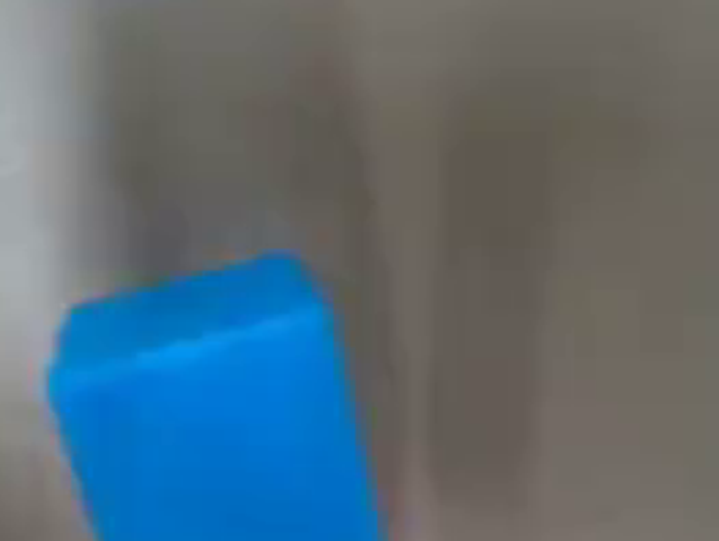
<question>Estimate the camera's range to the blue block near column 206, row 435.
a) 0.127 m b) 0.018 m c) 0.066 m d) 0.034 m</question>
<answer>a</answer>
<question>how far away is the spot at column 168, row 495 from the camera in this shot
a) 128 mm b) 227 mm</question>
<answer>a</answer>
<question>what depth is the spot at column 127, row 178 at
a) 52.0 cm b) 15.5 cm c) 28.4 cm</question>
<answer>b</answer>
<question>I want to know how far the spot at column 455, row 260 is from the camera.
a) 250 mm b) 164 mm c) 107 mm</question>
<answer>b</answer>
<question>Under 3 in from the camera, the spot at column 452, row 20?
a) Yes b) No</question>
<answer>b</answer>
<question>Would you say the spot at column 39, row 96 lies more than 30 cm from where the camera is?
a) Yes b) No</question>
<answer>b</answer>
